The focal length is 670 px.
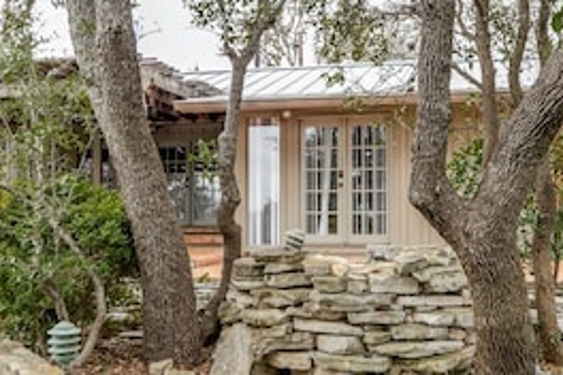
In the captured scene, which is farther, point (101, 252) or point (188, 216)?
point (188, 216)

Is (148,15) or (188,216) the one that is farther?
(188,216)

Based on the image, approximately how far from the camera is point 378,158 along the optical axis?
9.40 m

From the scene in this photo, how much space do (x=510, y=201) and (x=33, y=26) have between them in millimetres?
3780

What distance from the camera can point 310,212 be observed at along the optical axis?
965 cm

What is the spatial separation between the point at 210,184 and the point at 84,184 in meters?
6.45

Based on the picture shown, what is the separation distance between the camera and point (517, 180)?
4.07 m

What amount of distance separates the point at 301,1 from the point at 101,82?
202 centimetres

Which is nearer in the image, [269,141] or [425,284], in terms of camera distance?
[425,284]

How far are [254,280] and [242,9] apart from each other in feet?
7.55

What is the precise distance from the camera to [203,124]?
11.9 metres

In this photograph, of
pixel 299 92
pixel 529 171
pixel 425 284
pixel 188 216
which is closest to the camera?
pixel 529 171

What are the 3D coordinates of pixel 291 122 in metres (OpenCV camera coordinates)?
(0.15, -0.93, 9.73)

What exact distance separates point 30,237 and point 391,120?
18.2ft

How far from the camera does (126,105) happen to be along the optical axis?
5.08 meters

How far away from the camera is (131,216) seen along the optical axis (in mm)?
5159

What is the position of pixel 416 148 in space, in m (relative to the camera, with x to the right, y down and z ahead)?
(0.87, -0.25, 4.27)

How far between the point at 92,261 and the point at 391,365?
2.35 m

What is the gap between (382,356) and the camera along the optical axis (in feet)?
15.5

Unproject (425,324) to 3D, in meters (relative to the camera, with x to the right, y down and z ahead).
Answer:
(1.03, 0.99, 4.75)

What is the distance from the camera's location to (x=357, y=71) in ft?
34.3

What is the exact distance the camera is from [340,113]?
947cm

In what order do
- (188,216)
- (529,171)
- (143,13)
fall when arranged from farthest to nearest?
1. (188,216)
2. (143,13)
3. (529,171)
